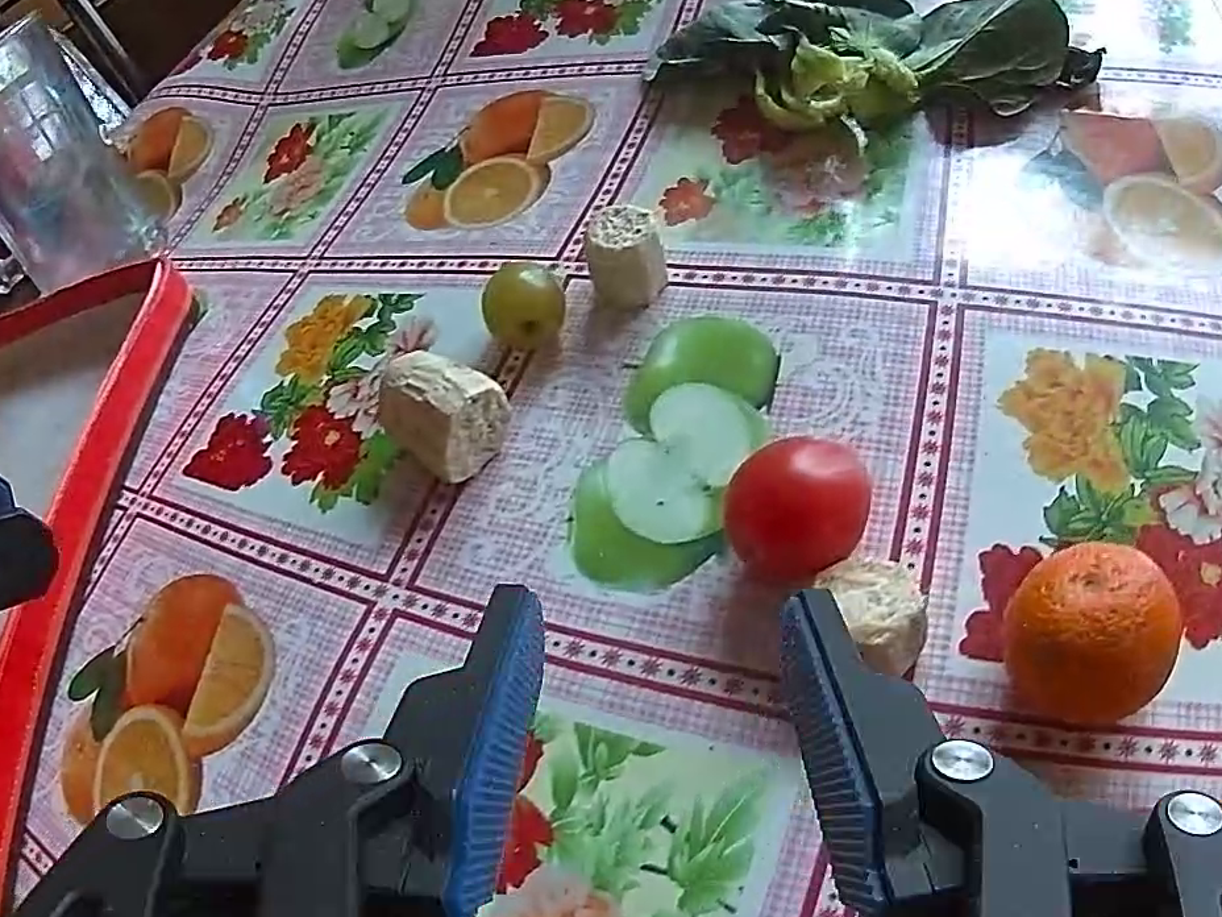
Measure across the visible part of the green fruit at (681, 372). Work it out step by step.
Actual span ≈ 4.3 cm
Edge pixels: (628, 384), (777, 352)
Apparent span = √((777 − 628)² + (384 − 352)²) = 152 px
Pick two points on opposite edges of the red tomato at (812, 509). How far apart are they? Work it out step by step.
Actual span ≈ 3.1 cm
Edge pixels: (723, 509), (868, 509)
Apparent span = 868 − 723 = 145 px
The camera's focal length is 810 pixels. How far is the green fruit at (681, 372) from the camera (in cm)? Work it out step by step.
Distance from the camera = focal length × actual span ÷ apparent span = 810 × 4.3 ÷ 152 = 22.9 cm
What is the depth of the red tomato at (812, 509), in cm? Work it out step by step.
Distance from the camera = focal length × actual span ÷ apparent span = 810 × 3.1 ÷ 145 = 17.3 cm
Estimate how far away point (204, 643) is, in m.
0.199
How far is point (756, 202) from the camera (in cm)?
26.5
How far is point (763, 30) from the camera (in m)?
0.287
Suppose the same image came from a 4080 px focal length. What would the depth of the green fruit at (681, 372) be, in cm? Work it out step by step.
Distance from the camera = focal length × actual span ÷ apparent span = 4080 × 4.3 ÷ 152 = 115.4 cm
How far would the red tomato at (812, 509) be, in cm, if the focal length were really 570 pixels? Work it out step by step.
Distance from the camera = focal length × actual span ÷ apparent span = 570 × 3.1 ÷ 145 = 12.2 cm
